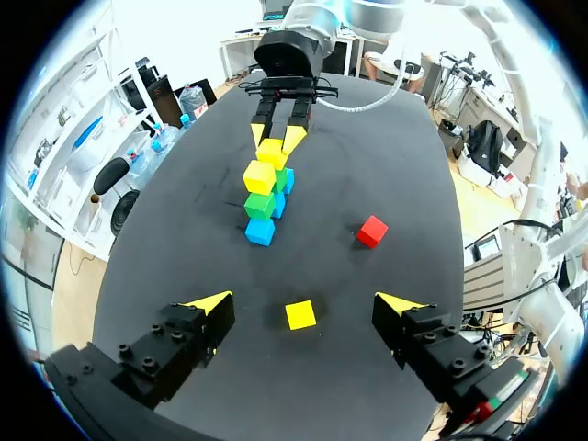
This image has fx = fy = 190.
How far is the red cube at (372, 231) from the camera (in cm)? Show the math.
True span ≈ 4.1 cm
Edge pixels: (363, 243), (381, 220)
Span in the image = sqrt((381 - 363)^2 + (243 - 220)^2) = 29 px
Depth = focal length * true span / span in the image = 190 * 4.1 / 29 = 26.9 cm
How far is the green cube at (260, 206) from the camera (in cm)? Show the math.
True span ≈ 3.3 cm
Edge pixels: (260, 194), (260, 220)
Span in the image = 220 - 194 = 26 px
Depth = focal length * true span / span in the image = 190 * 3.3 / 26 = 24.1 cm
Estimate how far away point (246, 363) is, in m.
0.202
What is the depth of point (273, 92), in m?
0.223
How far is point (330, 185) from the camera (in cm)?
32.4
